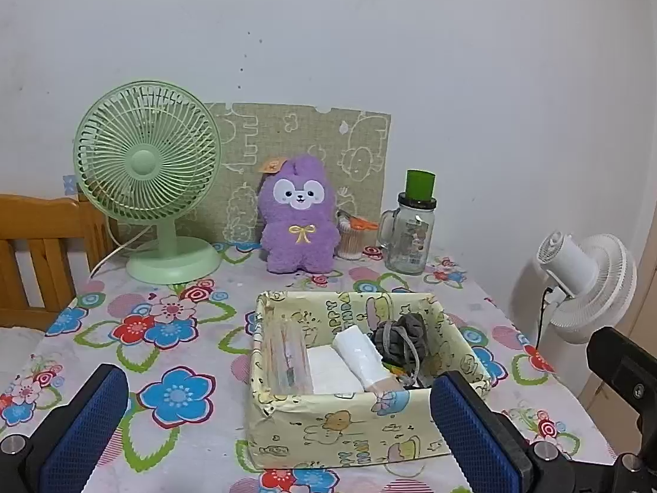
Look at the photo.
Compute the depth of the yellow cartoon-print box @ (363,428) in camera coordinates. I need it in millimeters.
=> The depth is 252 mm.
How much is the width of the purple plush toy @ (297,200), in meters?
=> Looks like 0.125 m.
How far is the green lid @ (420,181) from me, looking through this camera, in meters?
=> 0.586 m, roughly.
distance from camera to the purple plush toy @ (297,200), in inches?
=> Looks like 24.7 in.
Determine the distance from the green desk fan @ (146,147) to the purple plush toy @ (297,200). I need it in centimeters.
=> About 27.9 cm, straight-line.
